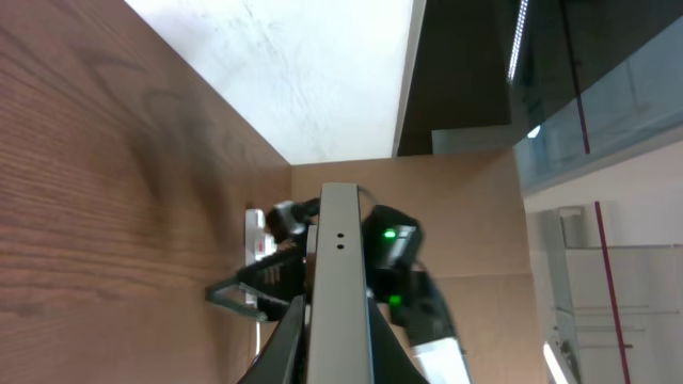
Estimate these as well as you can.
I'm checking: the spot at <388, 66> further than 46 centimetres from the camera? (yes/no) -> Yes.
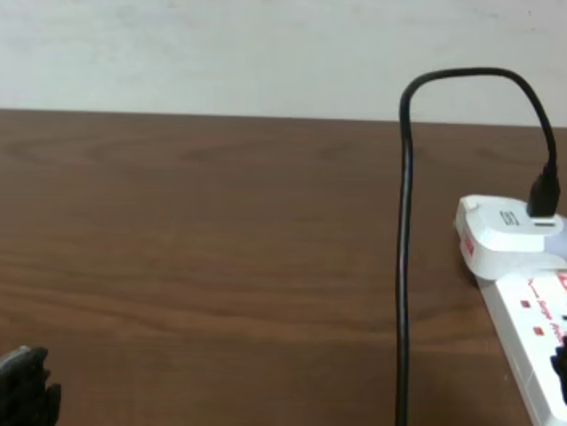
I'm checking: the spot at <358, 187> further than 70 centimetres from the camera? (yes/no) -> No.
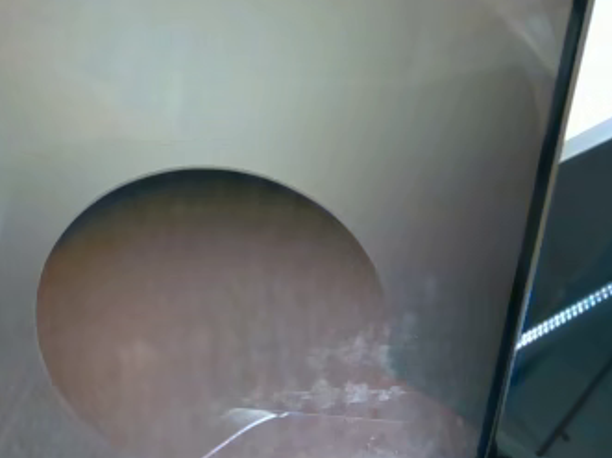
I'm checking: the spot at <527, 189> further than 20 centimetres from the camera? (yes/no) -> No.
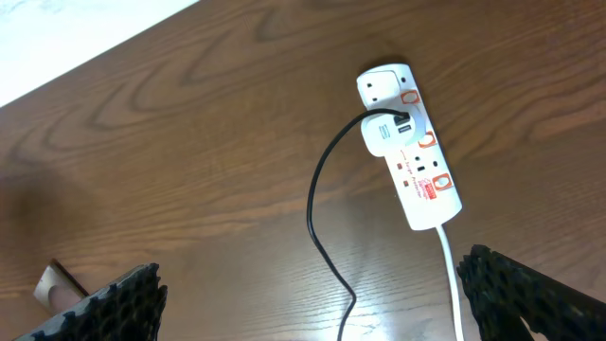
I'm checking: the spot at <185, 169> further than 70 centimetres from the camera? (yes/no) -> No.
